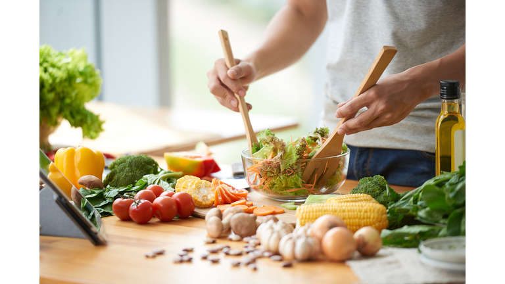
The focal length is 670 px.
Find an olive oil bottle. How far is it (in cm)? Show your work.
Pixel: (450, 129)
Edges: (448, 171), (450, 80)
Apparent size = √((450 - 448)² + (171 - 80)²) = 91 px
Real size ≈ 17.2 cm
Depth = focal length · real size / apparent size = 670 · 17.2 / 91 = 126.6 cm
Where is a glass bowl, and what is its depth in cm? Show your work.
Pixel: (290, 177)
Edges: (246, 177), (346, 177)
Apparent size = 346 - 246 = 100 px
Real size ≈ 21.1 cm
Depth = focal length · real size / apparent size = 670 · 21.1 / 100 = 141.4 cm
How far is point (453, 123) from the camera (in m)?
1.271
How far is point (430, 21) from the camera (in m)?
1.609
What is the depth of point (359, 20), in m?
1.743
